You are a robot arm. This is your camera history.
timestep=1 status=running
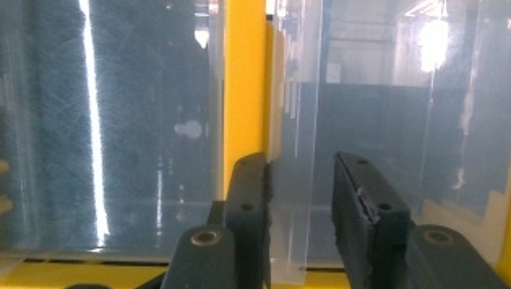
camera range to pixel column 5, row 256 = 11.6 cm
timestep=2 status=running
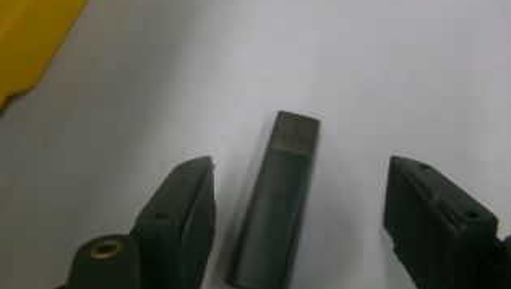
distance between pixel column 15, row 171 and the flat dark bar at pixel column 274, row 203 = 9.1 cm
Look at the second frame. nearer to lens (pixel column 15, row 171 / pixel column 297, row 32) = Pixel column 15, row 171
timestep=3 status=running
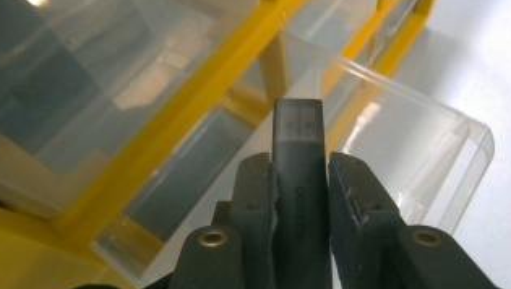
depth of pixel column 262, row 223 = 7.5 cm
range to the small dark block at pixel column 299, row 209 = 9.0 cm
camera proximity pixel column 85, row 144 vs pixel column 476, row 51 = Pixel column 85, row 144
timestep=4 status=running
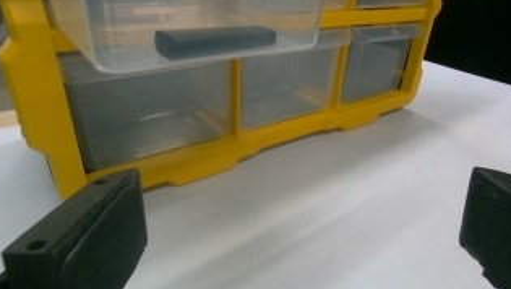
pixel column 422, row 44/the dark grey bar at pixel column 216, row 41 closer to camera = The dark grey bar at pixel column 216, row 41
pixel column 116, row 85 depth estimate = 22.8 cm
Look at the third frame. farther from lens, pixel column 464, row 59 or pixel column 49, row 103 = Pixel column 464, row 59
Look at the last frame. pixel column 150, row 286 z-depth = 19.3 cm
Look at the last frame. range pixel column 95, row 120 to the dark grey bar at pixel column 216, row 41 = 11.3 cm
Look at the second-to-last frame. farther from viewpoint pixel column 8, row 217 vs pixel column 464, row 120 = Pixel column 464, row 120
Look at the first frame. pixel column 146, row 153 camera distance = 11.9 cm
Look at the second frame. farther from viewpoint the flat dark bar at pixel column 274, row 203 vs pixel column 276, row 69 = Pixel column 276, row 69
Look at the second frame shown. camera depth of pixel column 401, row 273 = 11.1 cm
